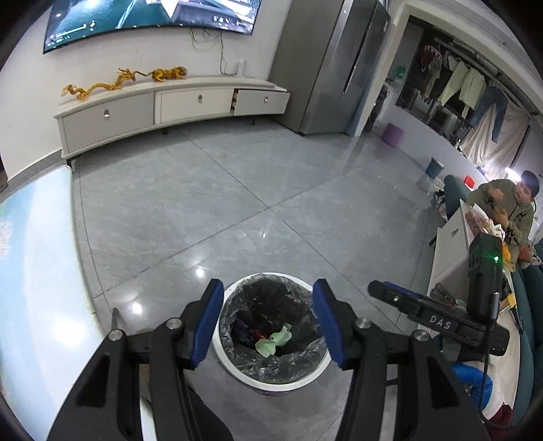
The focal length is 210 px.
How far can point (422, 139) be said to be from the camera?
2638 millimetres

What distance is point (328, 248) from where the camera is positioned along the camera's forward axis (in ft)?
2.96

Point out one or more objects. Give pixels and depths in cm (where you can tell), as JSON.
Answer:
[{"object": "bin", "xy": [272, 382], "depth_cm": 28.6}, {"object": "green paper", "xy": [270, 345], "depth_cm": 43.1}, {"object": "table", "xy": [37, 271]}]

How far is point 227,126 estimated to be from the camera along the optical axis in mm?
1559

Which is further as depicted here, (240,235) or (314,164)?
(314,164)

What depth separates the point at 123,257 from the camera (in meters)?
0.62

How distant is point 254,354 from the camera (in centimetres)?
34.8

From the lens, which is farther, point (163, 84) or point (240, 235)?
point (163, 84)

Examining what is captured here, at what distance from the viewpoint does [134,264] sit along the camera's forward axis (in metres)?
0.62

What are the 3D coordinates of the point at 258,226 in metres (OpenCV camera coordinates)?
(-0.045, -0.010, 0.886)

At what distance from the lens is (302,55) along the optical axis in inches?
52.57

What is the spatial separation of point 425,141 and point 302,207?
10.789 feet

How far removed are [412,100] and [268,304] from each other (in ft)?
13.45

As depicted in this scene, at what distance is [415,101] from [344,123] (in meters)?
2.01

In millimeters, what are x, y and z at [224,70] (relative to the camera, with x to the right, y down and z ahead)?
(-369, -1312, 1332)

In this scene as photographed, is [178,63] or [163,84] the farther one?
[178,63]

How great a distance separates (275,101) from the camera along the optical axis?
1.56 metres

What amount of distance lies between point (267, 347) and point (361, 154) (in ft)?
6.93
